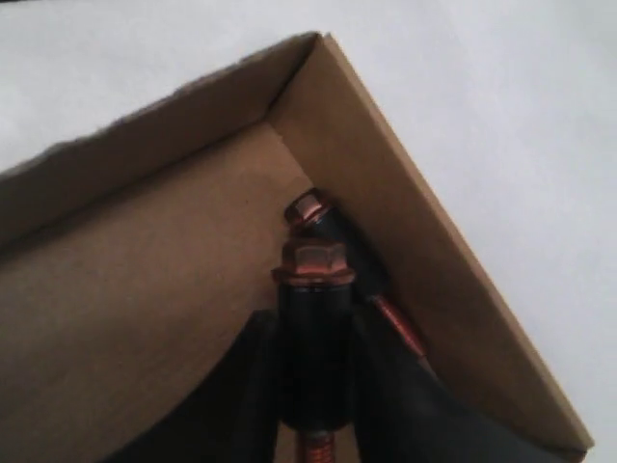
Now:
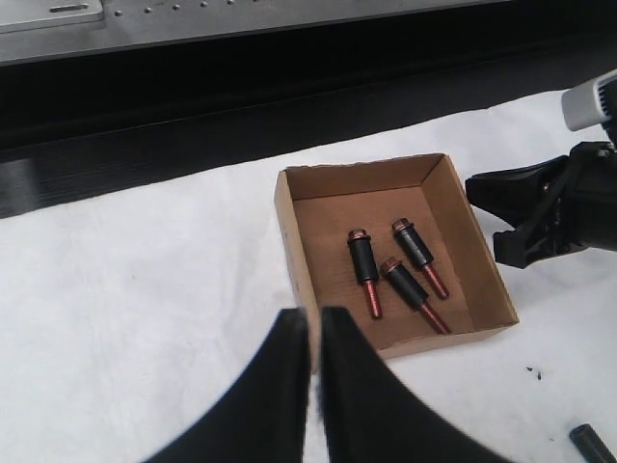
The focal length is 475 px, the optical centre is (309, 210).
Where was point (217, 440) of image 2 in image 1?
on the gripper
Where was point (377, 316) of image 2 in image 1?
out of view
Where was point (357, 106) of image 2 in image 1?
out of view
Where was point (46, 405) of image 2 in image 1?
out of view
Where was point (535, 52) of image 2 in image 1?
out of view
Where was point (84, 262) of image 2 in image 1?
out of view
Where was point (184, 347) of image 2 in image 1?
out of view
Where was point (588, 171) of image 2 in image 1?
out of view
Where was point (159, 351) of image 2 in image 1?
out of view
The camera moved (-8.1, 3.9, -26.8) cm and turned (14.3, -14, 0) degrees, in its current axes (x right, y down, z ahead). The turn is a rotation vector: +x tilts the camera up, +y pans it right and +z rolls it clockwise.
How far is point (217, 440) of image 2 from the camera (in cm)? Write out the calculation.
Same point in image 1: it moves with the camera, so can't triangulate
Depth ≈ 6.5 cm
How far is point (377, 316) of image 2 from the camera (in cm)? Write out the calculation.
Same point in image 1: out of view, so can't triangulate
Depth ≈ 37.5 cm
